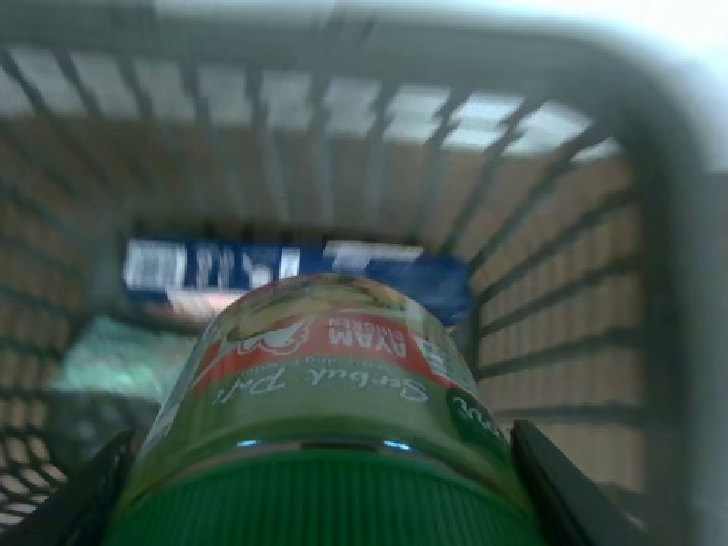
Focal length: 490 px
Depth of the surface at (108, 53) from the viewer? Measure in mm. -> 272 mm
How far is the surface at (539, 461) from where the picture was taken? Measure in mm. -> 82 mm
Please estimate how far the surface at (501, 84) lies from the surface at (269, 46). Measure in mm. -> 123 mm
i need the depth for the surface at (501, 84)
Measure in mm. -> 260 mm
